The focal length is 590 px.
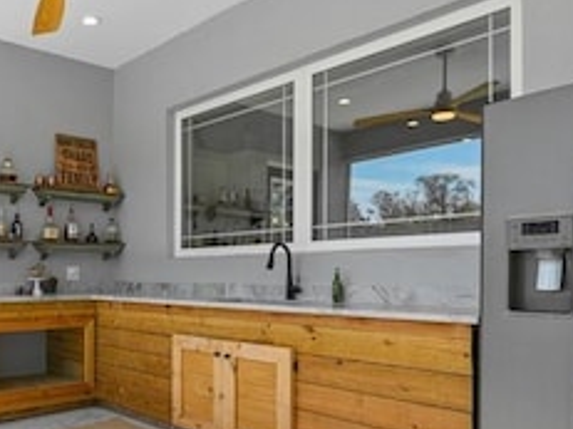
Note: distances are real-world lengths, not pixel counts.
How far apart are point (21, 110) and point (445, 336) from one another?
3847mm

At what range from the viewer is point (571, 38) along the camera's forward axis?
3.14m

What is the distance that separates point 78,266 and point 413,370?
10.9 feet

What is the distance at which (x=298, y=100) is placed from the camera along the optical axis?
4.29 metres

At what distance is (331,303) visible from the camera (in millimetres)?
3747

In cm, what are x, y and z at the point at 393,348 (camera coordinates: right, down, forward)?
(44, 63, 288)

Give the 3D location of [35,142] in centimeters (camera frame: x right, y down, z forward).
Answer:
(-221, -64, 484)

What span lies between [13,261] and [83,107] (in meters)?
1.61

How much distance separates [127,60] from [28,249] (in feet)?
6.56

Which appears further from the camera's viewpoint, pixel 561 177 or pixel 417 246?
pixel 417 246

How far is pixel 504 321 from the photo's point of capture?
8.19 feet

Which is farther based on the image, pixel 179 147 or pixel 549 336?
pixel 179 147

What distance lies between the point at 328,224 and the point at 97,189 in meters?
2.24

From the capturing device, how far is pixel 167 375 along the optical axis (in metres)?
3.87

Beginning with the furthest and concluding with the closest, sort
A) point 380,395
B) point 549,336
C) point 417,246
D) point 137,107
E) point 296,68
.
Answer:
point 137,107 > point 296,68 > point 417,246 > point 380,395 > point 549,336

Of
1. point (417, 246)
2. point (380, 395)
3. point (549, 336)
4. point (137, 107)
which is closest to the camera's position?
point (549, 336)

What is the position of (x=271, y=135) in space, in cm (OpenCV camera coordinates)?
(-18, -56, 447)

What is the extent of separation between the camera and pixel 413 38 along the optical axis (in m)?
3.78

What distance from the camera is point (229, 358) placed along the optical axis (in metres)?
3.51

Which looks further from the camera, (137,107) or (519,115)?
(137,107)

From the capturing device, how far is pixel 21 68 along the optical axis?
4.80 meters

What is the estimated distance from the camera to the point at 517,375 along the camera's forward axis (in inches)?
96.5

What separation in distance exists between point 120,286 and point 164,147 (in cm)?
137
